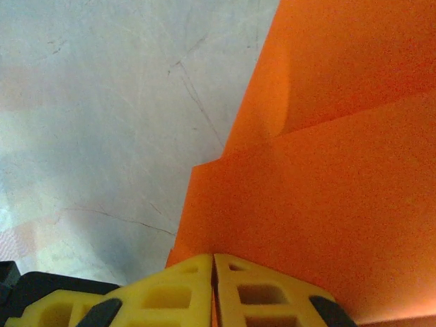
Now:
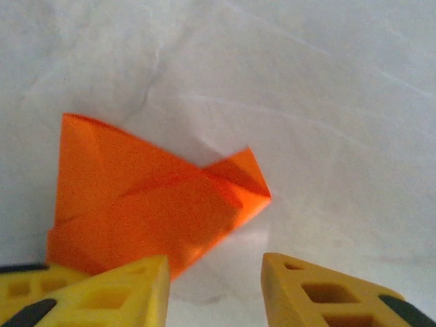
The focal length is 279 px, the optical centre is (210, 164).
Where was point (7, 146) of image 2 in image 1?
[143, 119]
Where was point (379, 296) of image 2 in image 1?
on the gripper
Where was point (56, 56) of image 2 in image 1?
[246, 7]
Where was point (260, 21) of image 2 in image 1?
out of view
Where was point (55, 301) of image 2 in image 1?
on the gripper
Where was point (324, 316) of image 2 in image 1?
on the gripper
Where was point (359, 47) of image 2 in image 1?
out of view
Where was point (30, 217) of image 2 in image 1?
[149, 206]
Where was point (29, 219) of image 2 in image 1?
[147, 207]
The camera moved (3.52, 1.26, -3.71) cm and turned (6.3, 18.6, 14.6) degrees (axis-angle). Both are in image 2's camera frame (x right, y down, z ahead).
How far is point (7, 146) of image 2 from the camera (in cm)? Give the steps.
Same point in image 1: (143, 119)
Lens distortion: small
Corrected for the turn = (143, 119) rotated by (-6.3, -18.6, -14.6) degrees = (30, 179)
Shift in y = 179 - 146 = 33 px
Pixels from centre = 179 - 164 = 15 px
Depth = (focal length × move down - pixels from centre × move ahead) / shift = (279 × 1.26 - 15 × (-3.71)) / 33 = (351.54 - (-55.65)) / 33 = 407.19 / 33 = 12.3 cm
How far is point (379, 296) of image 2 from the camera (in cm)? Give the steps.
Same point in image 1: it moves with the camera, so can't triangulate
Depth by eye ≈ 6.2 cm
